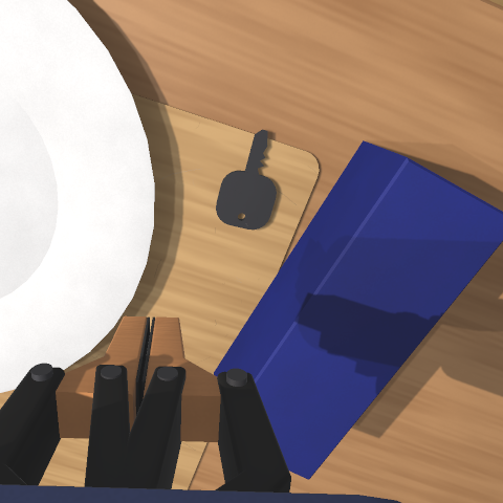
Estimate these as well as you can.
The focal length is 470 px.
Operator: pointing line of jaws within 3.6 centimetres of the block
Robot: No.
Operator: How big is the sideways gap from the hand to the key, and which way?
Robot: Right 3.9 centimetres.
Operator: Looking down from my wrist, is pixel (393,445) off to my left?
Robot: No.
